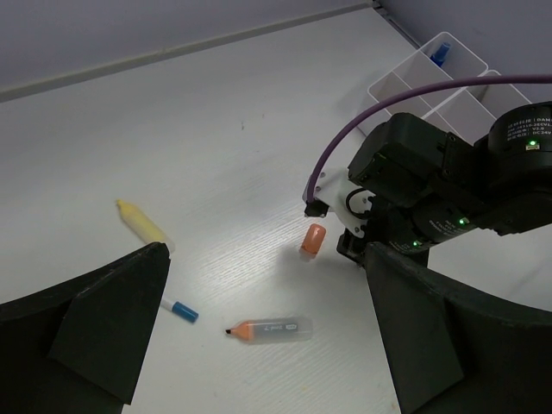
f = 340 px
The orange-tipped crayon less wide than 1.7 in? yep
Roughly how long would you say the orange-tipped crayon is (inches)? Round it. 4 in or so.
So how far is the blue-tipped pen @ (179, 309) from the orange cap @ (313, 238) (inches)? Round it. That's roughly 7 in.
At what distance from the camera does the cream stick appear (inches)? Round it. 17 in.
